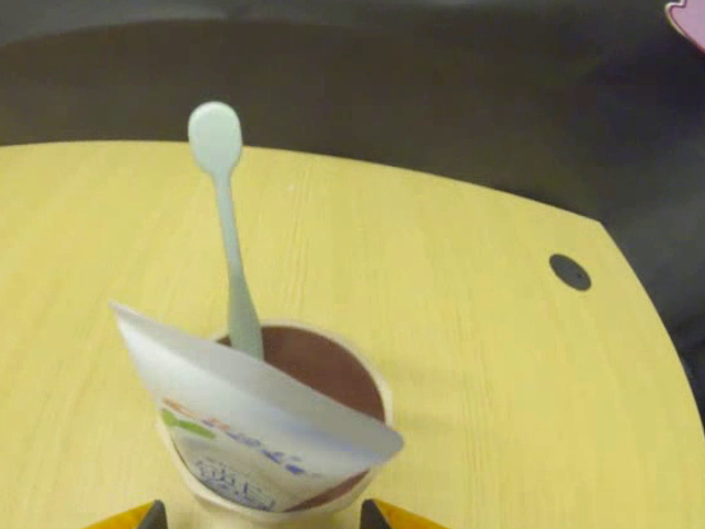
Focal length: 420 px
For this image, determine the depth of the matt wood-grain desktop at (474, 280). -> I'd estimate 0.329 metres.
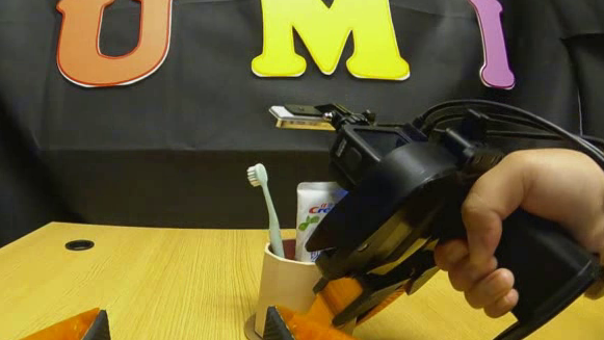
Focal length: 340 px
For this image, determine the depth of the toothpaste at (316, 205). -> I'd estimate 0.248 metres.
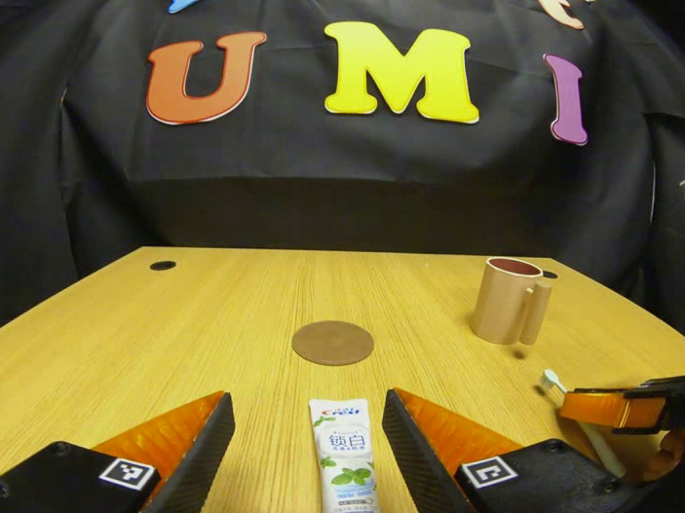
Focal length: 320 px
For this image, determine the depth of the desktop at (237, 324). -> I'd estimate 0.351 metres.
